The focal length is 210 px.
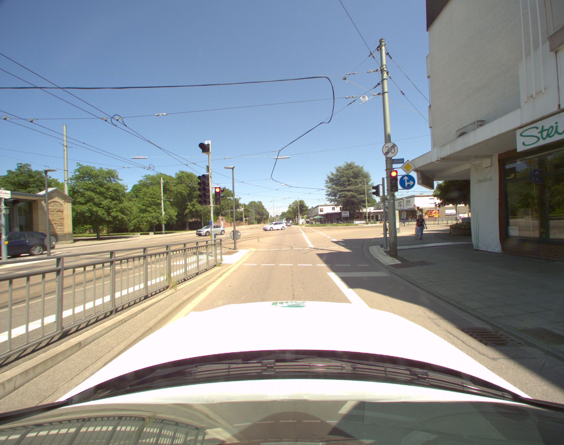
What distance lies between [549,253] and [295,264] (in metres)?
7.09

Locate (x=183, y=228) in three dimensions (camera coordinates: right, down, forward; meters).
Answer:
(-27.77, 1.87, 56.94)

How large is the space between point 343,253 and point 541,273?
5.89m

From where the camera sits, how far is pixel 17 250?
38.2 ft

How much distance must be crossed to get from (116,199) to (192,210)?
22600 millimetres

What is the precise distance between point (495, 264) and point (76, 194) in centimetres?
3578

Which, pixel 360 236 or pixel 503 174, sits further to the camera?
pixel 360 236

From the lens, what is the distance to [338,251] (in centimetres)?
1043

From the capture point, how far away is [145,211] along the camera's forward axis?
3783 cm

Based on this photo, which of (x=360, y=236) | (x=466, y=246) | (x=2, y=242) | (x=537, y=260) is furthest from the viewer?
(x=360, y=236)

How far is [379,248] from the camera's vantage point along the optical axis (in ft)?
35.0

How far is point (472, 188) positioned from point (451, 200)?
317 inches

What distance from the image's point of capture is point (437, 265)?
633cm

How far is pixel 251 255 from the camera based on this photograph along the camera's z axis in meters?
10.0

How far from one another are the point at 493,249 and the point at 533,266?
2123mm

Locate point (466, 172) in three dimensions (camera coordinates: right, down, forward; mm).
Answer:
(7687, -2039, 8982)

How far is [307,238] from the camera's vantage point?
58.7 ft

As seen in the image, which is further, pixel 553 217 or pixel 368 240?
pixel 368 240

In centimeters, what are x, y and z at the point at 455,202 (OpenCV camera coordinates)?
(1150, -127, 1428)

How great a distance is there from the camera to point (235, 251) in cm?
1128

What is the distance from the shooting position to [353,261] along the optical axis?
26.3 ft

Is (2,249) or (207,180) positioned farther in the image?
(2,249)

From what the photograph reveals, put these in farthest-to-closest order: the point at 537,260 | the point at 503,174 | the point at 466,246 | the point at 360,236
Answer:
the point at 360,236
the point at 466,246
the point at 503,174
the point at 537,260
